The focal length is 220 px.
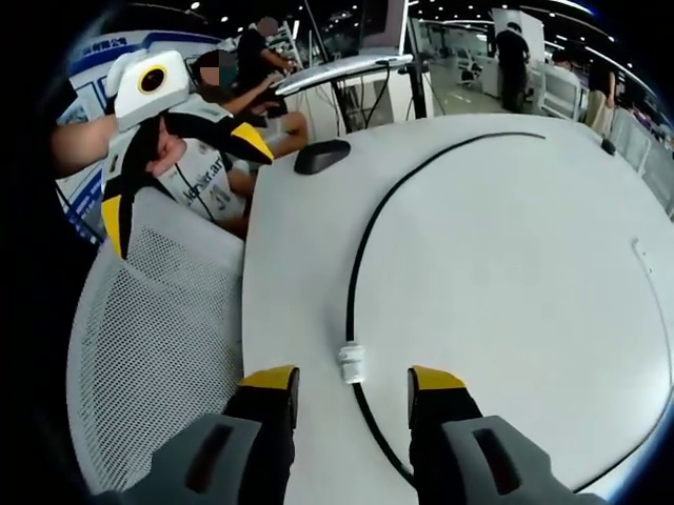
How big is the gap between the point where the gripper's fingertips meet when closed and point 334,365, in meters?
0.048

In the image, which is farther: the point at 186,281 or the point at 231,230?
the point at 231,230

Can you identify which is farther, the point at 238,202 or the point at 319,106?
the point at 319,106

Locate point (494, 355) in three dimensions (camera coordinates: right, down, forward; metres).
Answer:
(0.118, 0.074, 0.137)

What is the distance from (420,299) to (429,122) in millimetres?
386

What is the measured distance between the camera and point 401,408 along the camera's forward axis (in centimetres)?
13.4

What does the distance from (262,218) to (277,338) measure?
180 mm

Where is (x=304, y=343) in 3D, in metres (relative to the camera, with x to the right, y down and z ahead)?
(-0.035, 0.071, 0.182)

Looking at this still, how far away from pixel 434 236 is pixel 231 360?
249 millimetres

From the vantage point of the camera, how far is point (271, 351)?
18.3 centimetres

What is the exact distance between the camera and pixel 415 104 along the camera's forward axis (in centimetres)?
47.6

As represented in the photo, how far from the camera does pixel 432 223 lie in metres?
0.225

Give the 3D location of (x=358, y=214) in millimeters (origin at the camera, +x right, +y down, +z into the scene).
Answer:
(15, -55, 256)

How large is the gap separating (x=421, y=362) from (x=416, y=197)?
187 mm

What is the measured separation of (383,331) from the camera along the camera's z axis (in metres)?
0.173

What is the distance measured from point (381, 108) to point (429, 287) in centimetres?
214.0

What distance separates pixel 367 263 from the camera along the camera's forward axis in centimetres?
21.5

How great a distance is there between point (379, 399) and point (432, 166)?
0.293m

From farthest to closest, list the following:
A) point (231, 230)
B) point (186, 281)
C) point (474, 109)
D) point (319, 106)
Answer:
point (474, 109), point (319, 106), point (231, 230), point (186, 281)

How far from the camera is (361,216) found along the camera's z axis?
9.99 inches

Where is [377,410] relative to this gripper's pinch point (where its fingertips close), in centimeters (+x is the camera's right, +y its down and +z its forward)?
(1.9, 4.9, 1.2)

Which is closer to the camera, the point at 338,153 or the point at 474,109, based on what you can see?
the point at 338,153

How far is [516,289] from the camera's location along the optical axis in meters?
0.160

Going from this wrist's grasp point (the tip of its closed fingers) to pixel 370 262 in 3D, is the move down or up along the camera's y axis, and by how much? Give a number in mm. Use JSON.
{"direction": "up", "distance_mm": 61}

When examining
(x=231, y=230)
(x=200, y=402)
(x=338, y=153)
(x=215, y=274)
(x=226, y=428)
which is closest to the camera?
(x=226, y=428)

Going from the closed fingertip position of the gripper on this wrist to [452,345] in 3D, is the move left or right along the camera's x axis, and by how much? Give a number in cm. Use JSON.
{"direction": "right", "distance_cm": 7.9}

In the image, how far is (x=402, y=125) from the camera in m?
0.380
